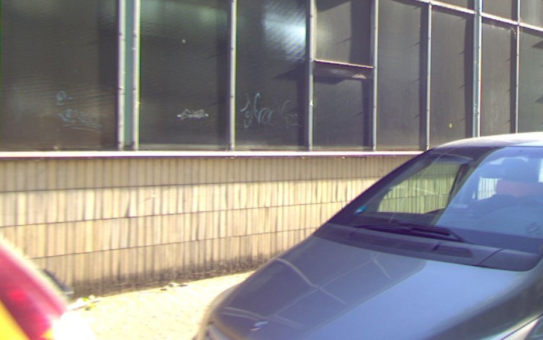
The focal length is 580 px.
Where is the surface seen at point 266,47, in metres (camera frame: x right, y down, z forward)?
(-0.03, -1.22, 6.01)

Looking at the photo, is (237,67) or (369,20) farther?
(369,20)

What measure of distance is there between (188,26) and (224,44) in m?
0.42

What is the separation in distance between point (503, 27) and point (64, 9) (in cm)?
620

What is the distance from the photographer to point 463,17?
25.4ft

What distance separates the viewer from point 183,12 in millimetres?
5477

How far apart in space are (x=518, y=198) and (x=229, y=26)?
3.25 m

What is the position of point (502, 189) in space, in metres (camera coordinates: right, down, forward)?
(1.64, 0.14, 3.97)

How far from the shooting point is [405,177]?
3.61 metres

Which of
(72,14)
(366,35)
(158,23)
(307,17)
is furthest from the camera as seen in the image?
(366,35)

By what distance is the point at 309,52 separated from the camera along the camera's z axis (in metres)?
6.37

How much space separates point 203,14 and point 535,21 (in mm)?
5891

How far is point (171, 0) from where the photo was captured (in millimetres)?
5468

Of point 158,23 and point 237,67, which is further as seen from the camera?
point 237,67

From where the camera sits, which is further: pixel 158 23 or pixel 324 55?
pixel 324 55

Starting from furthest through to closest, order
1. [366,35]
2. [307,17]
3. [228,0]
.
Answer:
[366,35], [307,17], [228,0]

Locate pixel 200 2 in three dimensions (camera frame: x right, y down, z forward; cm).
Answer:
(-66, -153, 556)

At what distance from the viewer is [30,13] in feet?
15.8

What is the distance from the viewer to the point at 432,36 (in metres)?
7.42

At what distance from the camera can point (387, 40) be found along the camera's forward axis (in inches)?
274

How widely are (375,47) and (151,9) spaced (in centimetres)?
276

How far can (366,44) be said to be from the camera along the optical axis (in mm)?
6803

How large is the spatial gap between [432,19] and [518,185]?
13.7 feet
